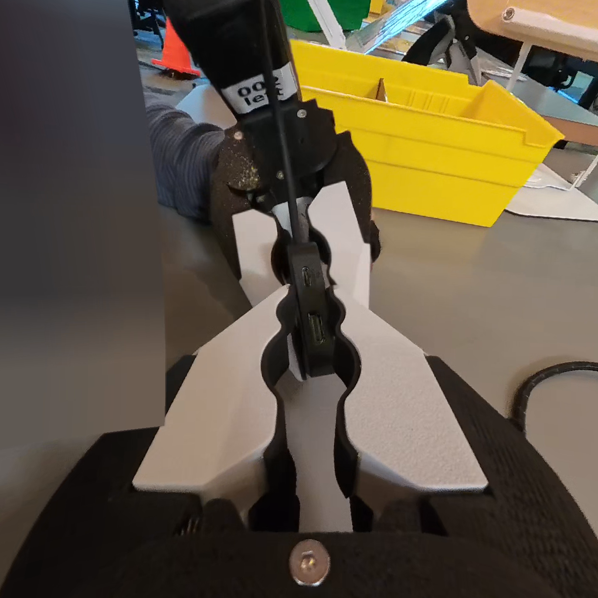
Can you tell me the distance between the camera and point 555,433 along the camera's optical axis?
0.20m

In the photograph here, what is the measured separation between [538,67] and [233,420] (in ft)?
11.76

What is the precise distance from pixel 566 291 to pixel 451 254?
0.11 m

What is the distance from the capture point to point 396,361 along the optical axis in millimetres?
91

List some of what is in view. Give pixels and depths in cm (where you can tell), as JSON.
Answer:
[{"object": "small black switch", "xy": [313, 321], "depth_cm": 15.0}, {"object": "grey table", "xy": [528, 308], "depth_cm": 29.2}, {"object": "yellow bin", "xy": [415, 154], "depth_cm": 33.6}, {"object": "braided hdmi cable", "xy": [575, 367]}]

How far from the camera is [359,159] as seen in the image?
203 mm

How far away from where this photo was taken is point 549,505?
0.06 m

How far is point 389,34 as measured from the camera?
637mm

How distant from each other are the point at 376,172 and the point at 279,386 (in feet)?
0.81

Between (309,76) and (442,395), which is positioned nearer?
(442,395)

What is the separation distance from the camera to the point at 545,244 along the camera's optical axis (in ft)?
1.24

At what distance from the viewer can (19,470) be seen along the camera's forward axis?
0.522ft

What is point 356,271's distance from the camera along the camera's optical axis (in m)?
0.18

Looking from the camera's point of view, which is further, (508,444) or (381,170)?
(381,170)

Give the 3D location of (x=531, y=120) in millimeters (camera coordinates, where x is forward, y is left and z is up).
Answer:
(352, -235, 176)

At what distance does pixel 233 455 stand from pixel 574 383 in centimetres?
26.8

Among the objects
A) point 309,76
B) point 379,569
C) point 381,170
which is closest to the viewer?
point 379,569

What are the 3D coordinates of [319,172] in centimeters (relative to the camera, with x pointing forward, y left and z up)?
(20.9, -1.3, 7.3)
